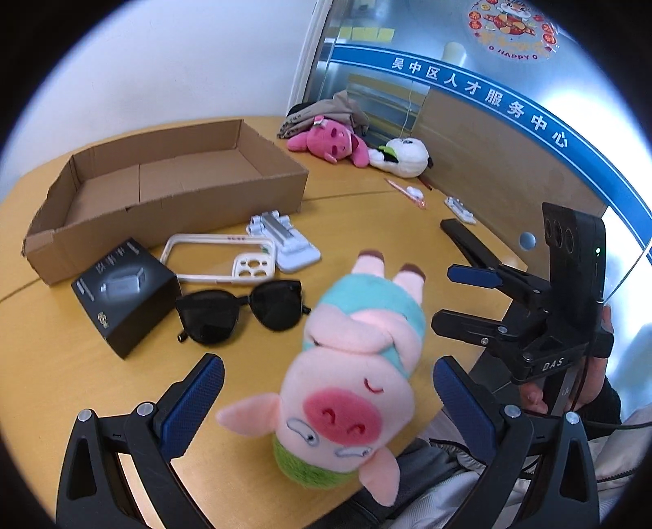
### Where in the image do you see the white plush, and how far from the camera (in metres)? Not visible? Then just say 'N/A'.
404,157, 0.631 m

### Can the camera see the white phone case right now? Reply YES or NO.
YES

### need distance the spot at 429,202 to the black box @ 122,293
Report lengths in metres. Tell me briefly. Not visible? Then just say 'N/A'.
Somewhere around 0.687 m.

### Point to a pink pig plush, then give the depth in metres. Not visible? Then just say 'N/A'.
359,358, 0.141 m

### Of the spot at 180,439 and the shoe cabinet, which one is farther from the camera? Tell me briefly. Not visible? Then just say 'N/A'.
N/A

